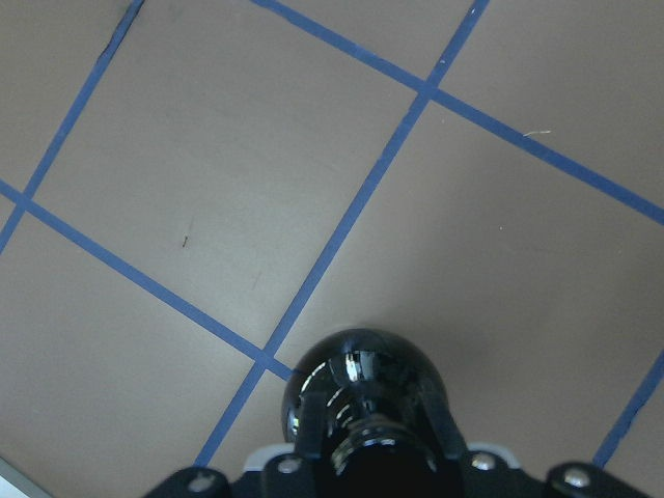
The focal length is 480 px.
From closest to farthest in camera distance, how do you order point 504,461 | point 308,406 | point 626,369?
1. point 504,461
2. point 308,406
3. point 626,369

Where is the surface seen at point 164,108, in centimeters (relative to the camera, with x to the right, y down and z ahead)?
(-13.8, -11.2, 38.4)

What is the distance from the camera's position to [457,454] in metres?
0.123

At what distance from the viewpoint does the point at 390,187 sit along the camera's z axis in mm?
360

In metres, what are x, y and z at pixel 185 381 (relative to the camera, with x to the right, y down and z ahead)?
(-0.118, 0.104, 0.375)

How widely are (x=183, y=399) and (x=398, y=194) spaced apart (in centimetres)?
23.1

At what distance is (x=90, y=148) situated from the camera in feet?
1.285

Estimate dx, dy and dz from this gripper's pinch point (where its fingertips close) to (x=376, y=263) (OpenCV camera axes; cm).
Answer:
(1.8, -4.7, 19.9)

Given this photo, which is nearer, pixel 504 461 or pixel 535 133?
pixel 504 461

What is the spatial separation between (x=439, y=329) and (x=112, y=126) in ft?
1.000

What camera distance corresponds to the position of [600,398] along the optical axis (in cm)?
33.6

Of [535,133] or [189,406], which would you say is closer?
[535,133]

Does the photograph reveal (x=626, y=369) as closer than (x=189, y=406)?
Yes

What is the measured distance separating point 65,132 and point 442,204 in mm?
311

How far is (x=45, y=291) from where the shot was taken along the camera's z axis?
39.3cm

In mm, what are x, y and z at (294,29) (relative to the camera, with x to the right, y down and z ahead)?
(-33, -170, 373)

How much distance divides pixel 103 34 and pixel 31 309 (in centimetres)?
23.4

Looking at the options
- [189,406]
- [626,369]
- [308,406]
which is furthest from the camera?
[189,406]

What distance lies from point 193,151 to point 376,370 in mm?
250

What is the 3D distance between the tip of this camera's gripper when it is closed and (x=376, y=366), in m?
0.054

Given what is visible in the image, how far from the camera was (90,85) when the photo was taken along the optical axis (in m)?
0.393

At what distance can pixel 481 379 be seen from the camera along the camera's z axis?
34.7 centimetres

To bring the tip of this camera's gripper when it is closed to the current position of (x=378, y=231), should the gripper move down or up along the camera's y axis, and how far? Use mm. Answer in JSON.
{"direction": "up", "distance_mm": 71}

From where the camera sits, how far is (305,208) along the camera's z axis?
0.367m

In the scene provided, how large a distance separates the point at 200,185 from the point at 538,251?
0.853 feet

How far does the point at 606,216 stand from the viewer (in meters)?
0.340

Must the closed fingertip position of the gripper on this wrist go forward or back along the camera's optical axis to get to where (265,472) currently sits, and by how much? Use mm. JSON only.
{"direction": "back", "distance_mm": 51}
